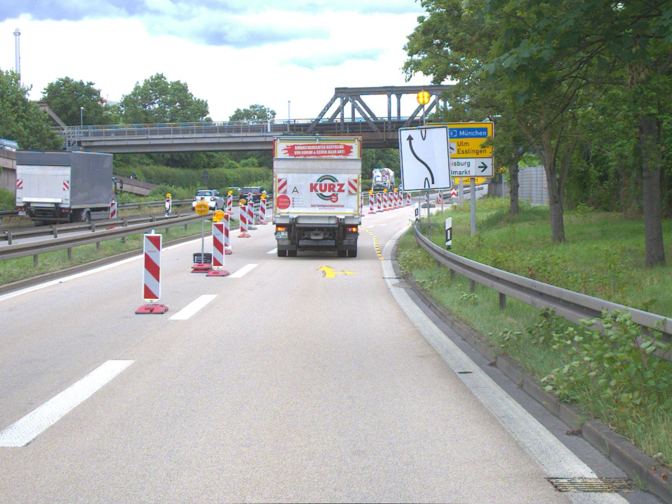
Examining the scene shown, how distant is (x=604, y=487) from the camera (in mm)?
8623

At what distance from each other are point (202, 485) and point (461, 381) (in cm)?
601

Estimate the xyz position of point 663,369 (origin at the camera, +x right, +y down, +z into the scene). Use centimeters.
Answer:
(247, 88, 1087)

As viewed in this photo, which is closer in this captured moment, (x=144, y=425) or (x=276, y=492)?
(x=276, y=492)

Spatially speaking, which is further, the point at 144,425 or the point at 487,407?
the point at 487,407

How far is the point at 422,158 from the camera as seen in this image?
119ft

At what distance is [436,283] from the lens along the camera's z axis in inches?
1088

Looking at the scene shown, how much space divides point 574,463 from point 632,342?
1.63 meters

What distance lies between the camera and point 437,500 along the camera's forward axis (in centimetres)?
812

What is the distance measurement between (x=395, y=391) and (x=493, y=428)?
2.44m

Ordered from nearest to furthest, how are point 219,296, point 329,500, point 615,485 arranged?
1. point 329,500
2. point 615,485
3. point 219,296

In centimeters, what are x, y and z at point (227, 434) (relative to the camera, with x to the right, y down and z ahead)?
(-79, 133, 1055)

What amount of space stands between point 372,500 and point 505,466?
139 cm

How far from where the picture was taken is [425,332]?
65.6 feet

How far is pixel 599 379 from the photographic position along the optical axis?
10.6 metres

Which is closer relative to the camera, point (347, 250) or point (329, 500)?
point (329, 500)

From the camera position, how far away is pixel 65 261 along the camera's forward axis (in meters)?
36.2

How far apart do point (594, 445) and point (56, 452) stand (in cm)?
370

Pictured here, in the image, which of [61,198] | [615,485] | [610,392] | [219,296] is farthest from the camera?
[61,198]

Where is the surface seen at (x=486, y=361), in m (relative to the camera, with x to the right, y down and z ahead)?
(1.69, 1.23, 16.20)

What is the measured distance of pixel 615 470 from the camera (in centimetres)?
916

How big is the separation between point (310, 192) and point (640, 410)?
3140cm

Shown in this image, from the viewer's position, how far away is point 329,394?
42.9ft
